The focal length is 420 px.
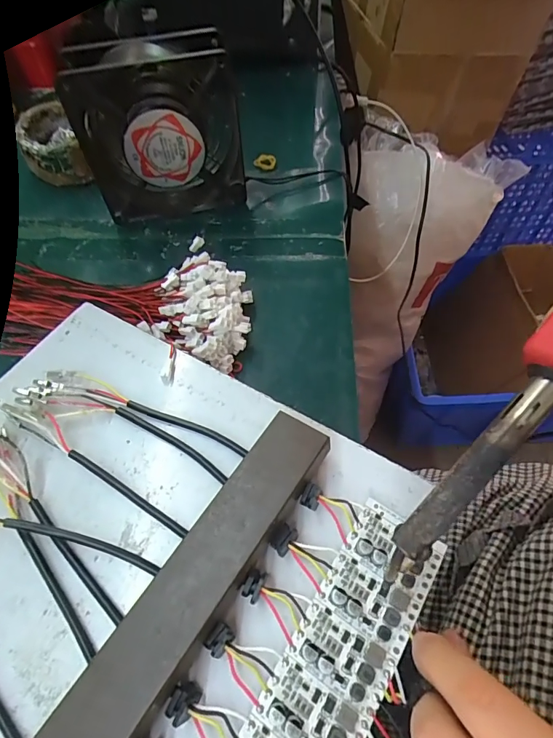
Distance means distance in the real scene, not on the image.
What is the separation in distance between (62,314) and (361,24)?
2.722ft

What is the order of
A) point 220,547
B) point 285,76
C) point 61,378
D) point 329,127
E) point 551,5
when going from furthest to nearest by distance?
1. point 551,5
2. point 285,76
3. point 329,127
4. point 61,378
5. point 220,547

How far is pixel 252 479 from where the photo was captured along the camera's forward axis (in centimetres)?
19.5

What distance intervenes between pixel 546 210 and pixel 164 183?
105.8cm

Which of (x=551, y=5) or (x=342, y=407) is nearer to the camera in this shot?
(x=342, y=407)

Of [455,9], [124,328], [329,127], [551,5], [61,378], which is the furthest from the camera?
[551,5]

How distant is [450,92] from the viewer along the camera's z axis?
0.821 m

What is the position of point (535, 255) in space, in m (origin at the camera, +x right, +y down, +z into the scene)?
(0.593, -0.259, 0.960)

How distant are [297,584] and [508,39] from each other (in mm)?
1021

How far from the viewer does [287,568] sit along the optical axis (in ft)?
0.636

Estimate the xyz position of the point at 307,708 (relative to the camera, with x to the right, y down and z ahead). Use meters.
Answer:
(0.012, 0.133, 0.164)

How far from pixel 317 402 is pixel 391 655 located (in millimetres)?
145

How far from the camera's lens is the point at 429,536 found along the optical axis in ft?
0.518

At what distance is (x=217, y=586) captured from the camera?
6.73 inches

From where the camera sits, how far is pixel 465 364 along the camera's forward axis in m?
1.053

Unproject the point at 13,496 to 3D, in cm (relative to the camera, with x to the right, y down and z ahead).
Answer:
(-13.0, 6.3, 20.6)

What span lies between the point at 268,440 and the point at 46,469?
0.121 metres

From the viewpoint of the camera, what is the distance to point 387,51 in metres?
0.761

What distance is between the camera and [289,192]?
0.383 meters

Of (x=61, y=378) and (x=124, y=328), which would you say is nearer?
(x=61, y=378)

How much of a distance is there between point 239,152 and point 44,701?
36.2 centimetres

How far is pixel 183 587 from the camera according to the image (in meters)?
0.174

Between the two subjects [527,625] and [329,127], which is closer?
[527,625]
